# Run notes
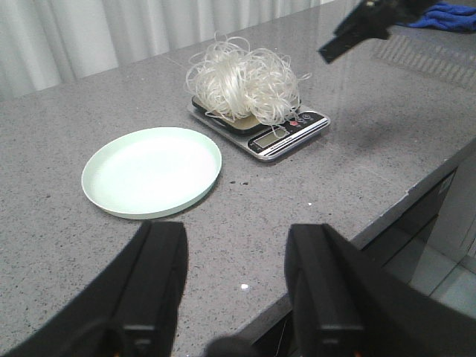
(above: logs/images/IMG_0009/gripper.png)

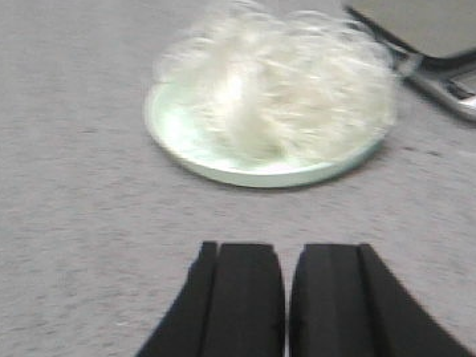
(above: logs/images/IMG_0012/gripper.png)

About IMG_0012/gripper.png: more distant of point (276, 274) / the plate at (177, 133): the plate at (177, 133)
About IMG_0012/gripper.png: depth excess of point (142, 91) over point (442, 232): 16.4 cm
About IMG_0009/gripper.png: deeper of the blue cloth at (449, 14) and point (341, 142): the blue cloth at (449, 14)
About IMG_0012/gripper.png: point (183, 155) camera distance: 44.1 cm
